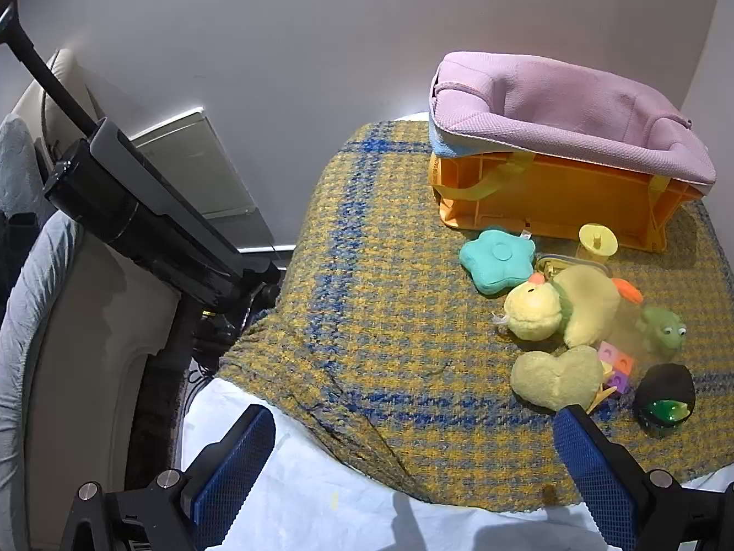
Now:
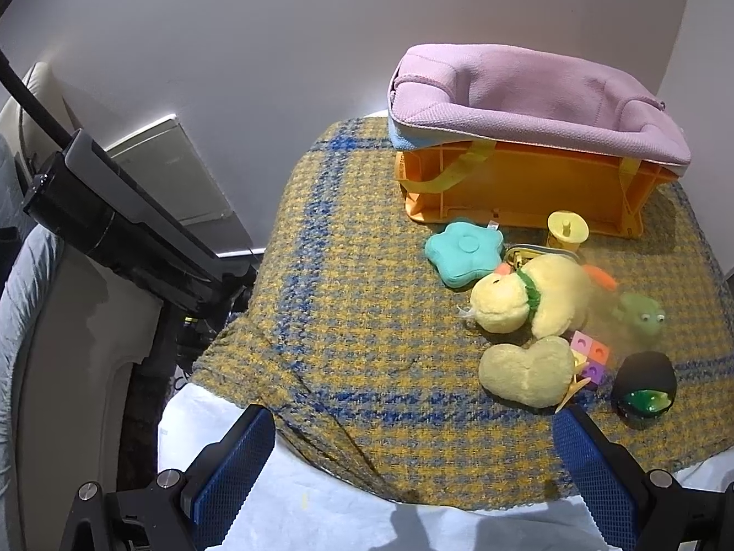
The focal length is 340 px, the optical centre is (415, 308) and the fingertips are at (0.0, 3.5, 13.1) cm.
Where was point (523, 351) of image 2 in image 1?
[554, 359]
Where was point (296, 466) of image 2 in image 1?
[328, 465]
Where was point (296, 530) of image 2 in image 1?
[325, 530]
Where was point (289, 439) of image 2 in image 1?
[321, 439]
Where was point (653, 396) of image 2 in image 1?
[674, 406]
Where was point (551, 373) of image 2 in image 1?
[580, 381]
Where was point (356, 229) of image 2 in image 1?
[389, 232]
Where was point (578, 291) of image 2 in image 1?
[607, 303]
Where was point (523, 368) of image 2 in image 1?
[554, 376]
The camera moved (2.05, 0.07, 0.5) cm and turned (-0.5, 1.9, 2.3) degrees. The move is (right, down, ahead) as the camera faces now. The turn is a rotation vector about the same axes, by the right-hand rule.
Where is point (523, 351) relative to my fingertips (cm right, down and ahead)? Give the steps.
Match in image 1: (554, 359)
Lens distortion: too large to triangulate
Depth by eye ≈ 24.7 cm
Right of the camera ≈ 8.2 cm
Down from the camera ≈ 3.3 cm
From the fingertips = (right, down, depth) - fingertips = (8.2, 3.3, 24.7) - (0.0, 3.5, 13.1) = (8.2, -0.2, 11.6) cm
Is that point where the fingertips would close? no
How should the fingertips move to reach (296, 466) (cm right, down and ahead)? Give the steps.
Match in image 1: (328, 465)
Lens distortion: too large to triangulate
Depth by eye ≈ 21.0 cm
Right of the camera ≈ -8.4 cm
Down from the camera ≈ 11.1 cm
From the fingertips = (right, down, depth) - fingertips = (-8.4, 11.1, 21.0) - (0.0, 3.5, 13.1) = (-8.4, 7.6, 7.9) cm
Is that point where the fingertips would close? no
